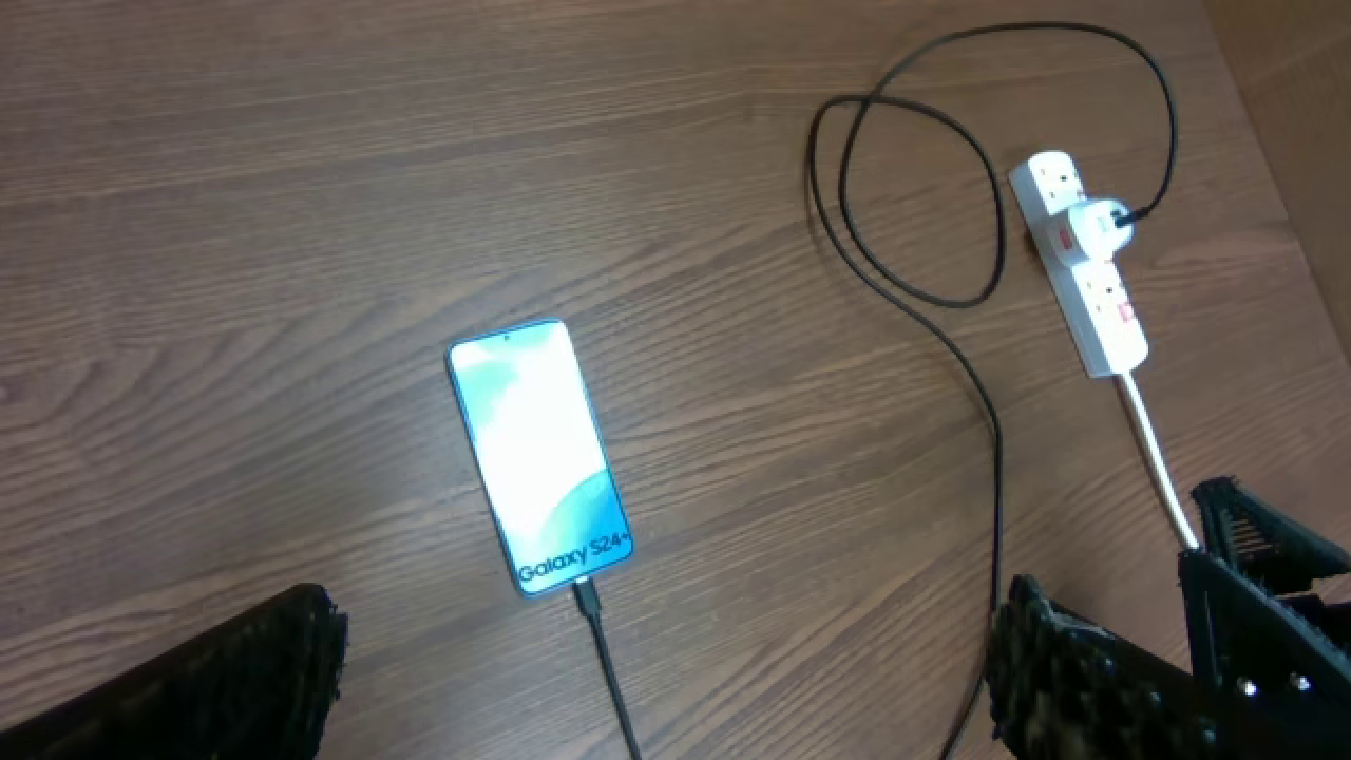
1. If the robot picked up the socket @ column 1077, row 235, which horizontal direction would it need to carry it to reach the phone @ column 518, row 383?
Left.
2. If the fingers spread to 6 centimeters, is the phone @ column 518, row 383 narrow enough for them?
Nope.
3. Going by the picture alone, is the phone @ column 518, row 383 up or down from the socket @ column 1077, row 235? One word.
Down.
